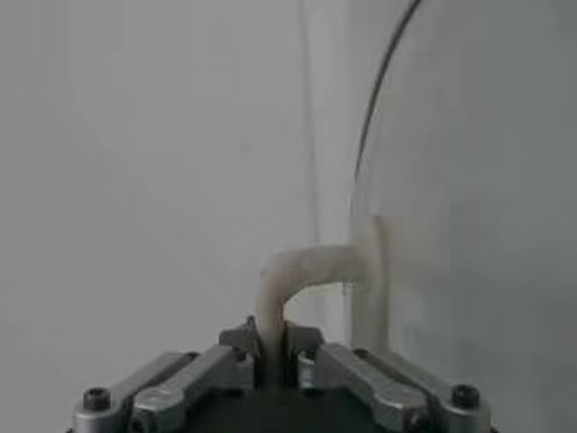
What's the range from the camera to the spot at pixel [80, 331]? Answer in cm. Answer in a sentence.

The distance between the camera and the spot at pixel [80, 331] comes out to 52.2 cm.

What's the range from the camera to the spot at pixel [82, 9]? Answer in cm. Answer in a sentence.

The distance between the camera and the spot at pixel [82, 9] comes out to 54.1 cm.

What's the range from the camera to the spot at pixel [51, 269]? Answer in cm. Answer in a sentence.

The distance between the camera and the spot at pixel [51, 269] comes out to 52.1 cm.

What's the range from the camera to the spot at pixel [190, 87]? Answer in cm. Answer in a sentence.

The distance between the camera and the spot at pixel [190, 87] comes out to 55.7 cm.

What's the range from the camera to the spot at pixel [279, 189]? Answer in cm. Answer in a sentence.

The distance between the camera and the spot at pixel [279, 189] comes out to 56.4 cm.

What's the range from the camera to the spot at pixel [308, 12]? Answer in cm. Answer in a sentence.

The distance between the camera and the spot at pixel [308, 12] comes out to 55.9 cm.

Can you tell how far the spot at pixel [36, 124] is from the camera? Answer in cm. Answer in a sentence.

Seen from the camera, the spot at pixel [36, 124] lies at a depth of 52.7 cm.

